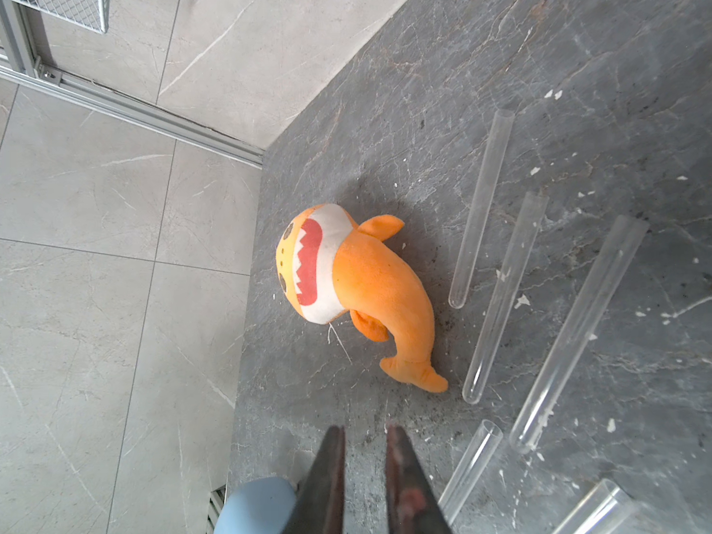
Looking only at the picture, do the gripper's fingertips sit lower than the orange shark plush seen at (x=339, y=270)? Yes.
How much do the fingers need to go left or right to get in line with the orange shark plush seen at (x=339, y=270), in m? 0.03m left.
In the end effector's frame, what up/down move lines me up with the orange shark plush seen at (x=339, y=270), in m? 0.05m down.
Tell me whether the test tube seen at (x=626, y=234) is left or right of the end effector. Right.
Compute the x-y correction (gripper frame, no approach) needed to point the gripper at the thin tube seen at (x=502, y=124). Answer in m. 0.10m right and 0.06m up.
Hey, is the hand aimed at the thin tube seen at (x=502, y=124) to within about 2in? No.
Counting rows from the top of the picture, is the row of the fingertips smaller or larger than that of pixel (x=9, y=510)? Smaller.
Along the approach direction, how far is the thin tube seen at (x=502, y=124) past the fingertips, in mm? About 207mm.
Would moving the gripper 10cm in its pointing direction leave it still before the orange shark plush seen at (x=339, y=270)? Yes.
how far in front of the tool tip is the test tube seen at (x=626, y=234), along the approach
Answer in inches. About 4in.
